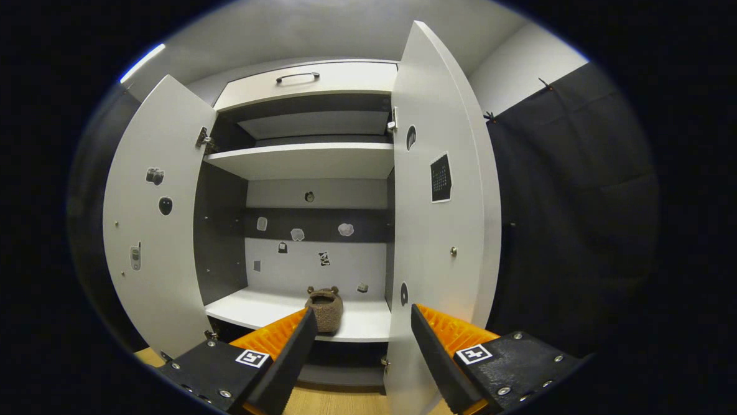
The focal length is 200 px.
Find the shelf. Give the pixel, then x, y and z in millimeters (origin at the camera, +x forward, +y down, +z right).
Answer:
[260, 312], at (399, 314, -285)

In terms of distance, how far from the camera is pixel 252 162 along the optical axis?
1.539 feet

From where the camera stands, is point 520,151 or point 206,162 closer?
point 206,162

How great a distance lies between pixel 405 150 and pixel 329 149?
198 mm

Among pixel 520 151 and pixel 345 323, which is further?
pixel 520 151

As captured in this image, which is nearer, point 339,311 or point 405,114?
point 405,114

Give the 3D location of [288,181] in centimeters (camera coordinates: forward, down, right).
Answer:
(66.2, -10.8, -28.5)

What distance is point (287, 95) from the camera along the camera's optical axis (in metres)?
0.404

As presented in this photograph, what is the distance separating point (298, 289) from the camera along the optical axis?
61.2 cm

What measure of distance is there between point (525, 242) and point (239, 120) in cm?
122.0

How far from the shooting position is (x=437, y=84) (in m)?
0.155

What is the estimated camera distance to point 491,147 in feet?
0.369

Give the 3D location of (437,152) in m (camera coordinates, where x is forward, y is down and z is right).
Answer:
(0.175, -0.059, 0.066)

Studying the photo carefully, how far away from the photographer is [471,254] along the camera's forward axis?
0.378 feet

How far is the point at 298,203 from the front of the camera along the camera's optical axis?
65.4cm

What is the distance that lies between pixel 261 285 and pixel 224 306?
0.746ft

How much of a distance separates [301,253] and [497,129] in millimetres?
1259

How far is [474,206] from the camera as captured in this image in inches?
4.59

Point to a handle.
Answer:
[297,74]
